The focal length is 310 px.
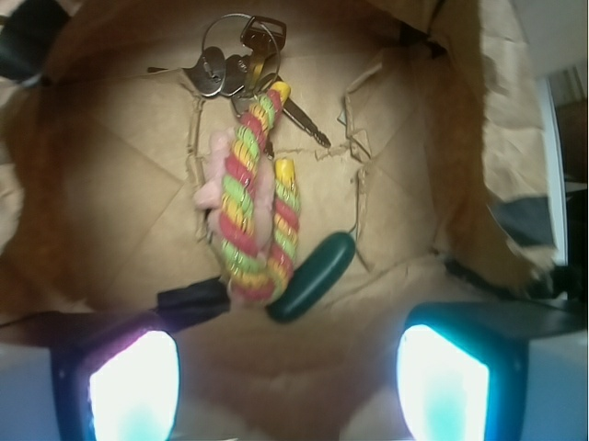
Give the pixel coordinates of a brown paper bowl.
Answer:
(479, 110)

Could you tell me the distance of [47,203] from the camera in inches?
7.10

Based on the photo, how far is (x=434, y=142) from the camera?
20.5 cm

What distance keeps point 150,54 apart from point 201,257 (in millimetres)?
136

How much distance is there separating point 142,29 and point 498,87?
19.5cm

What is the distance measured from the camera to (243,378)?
0.668 feet

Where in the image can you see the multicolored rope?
(248, 201)

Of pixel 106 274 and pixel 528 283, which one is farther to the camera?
pixel 106 274

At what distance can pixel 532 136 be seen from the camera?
11.0 cm

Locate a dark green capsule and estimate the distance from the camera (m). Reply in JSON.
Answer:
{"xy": [311, 275], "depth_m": 0.196}

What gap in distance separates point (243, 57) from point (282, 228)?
0.377 feet

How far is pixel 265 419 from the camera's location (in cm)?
20.3

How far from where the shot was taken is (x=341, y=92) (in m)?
0.205

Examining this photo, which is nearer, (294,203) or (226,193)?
(226,193)

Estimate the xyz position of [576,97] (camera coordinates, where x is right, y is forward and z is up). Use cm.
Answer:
(23.4, 20.9, 10.1)

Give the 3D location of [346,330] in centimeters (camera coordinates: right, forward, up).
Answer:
(4.5, 20.5, -7.2)

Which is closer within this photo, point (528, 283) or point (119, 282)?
point (528, 283)

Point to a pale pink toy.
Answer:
(214, 179)

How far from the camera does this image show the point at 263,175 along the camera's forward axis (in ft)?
0.585

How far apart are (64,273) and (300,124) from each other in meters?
0.182

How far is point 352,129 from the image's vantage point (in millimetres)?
203
